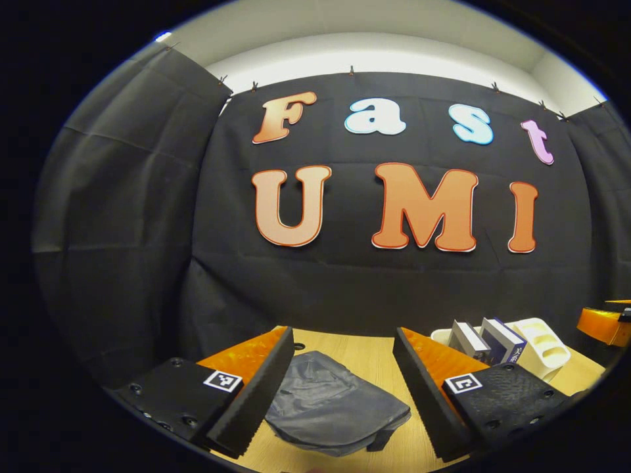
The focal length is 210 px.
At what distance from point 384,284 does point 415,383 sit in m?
0.640

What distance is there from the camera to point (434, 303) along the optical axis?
2.078 feet

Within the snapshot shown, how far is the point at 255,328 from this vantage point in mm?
854

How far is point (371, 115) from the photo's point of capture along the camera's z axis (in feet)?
2.153

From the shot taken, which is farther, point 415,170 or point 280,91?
point 280,91

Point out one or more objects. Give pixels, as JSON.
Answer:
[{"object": "white bookshelf", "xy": [541, 344]}, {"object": "dark grey schoolbag", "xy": [334, 411]}]

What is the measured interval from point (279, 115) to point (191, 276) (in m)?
0.890

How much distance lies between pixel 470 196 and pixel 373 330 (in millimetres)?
668

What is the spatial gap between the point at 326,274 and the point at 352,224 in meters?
0.224

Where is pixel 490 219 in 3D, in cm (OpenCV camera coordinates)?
(61.4, -7.4, 55.5)

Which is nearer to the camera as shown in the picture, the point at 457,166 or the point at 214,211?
the point at 457,166

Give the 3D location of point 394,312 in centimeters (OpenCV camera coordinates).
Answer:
(28.2, 31.6, 67.9)

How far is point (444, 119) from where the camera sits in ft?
1.867

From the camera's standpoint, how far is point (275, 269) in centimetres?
78.9

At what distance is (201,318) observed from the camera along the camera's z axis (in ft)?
2.704

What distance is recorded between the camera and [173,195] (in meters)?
0.723

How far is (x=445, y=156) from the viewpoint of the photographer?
0.581 m
